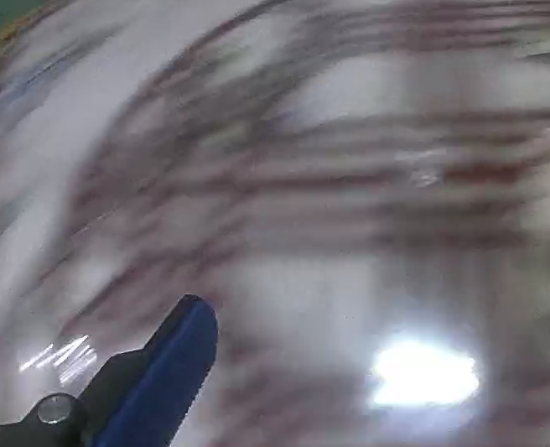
how far away is the spot at column 73, row 230 from the camera in this shot
Use m. Format: JSON -> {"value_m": 0.292}
how far away is the spot at column 14, row 315 from the camera in this shot
Use m. Format: JSON -> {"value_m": 0.271}
how far away is the spot at column 341, row 325 from the camera in this shot
Use m. Format: JSON -> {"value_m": 0.211}
how far away is the spot at column 291, row 198 from the camera in this shot
Use m. Format: JSON -> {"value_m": 0.257}
how far away is the spot at column 438, row 407 from the camera in this shot
Use m. Format: JSON -> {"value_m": 0.179}
